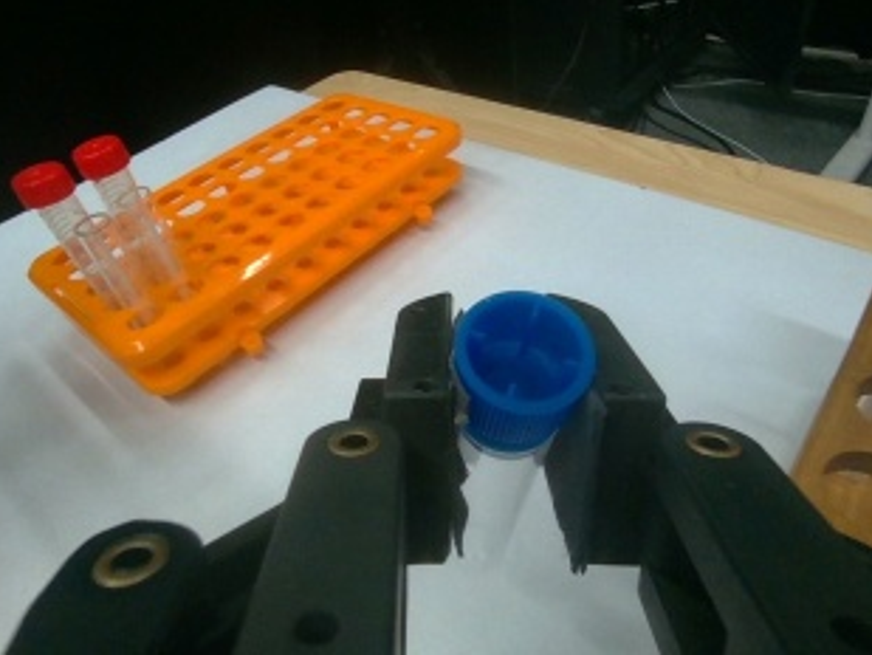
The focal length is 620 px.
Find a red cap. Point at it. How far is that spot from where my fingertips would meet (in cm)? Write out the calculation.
Where the fingertips would meet: at (484, 351), depth: about 11.2 cm
Red cap: at (43, 184), depth: about 24.7 cm
Ahead = object depth - fingertip depth = 24.7 - 11.2 = 13.5 cm
Right of the fingertips: about -16.8 cm
Down from the fingertips: about -5.9 cm
Straight-line distance = sqrt(ahead^2 + right^2 + down^2) = sqrt(13.5^2 + (-16.8)^2 + (-5.9)^2) = 22.3 cm
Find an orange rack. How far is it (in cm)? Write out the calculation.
Pixel: (297, 201)
Edges: (90, 338), (459, 131)
Span in pixels = sqrt((459 - 90)^2 + (338 - 131)^2) = 423 px
Actual span: about 23.8 cm
Depth = focal length * actual span / span in pixels = 620 * 23.8 / 423 = 34.9 cm
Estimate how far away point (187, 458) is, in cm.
28.5
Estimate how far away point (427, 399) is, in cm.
7.4
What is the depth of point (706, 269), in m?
0.331
